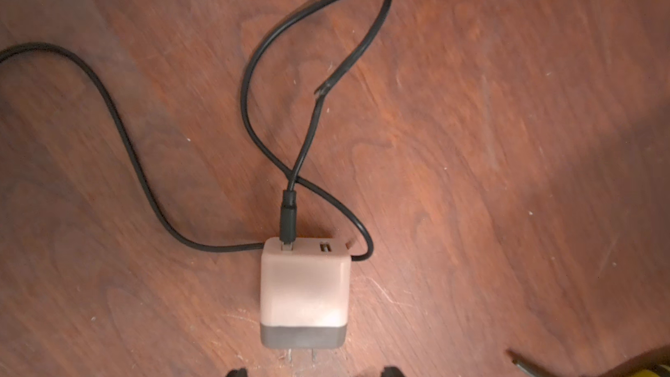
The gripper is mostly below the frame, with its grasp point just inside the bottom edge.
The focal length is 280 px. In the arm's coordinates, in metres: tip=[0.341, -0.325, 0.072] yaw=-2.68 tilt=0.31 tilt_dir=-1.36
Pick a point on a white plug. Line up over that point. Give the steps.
White plug: pixel (304, 286)
Where the gripper would land: (311, 321)
Error right in the picture ≈ -0.003 m
Error up in the picture ≈ 0.016 m
Picture right, in the arm's axes = (cos(yaw), sin(yaw)) = (cos(-2.68), sin(-2.68)) = (-0.895, -0.445)
Picture up, in the arm's axes = (-sin(yaw), cos(yaw)) = (0.445, -0.895)
Move = error right * picture right + error up * picture up = -0.003 * (-0.895, -0.445) + 0.016 * (0.445, -0.895) = (0.010, -0.013) m
Goal = tip + move = (0.341, -0.325) + (0.010, -0.013) = (0.351, -0.338) m
Length of the move = sqrt(0.010^2 + (-0.013)^2) = 0.016 m
Lined up already (within 0.02 m)? 0.016 < 0.02, so yes
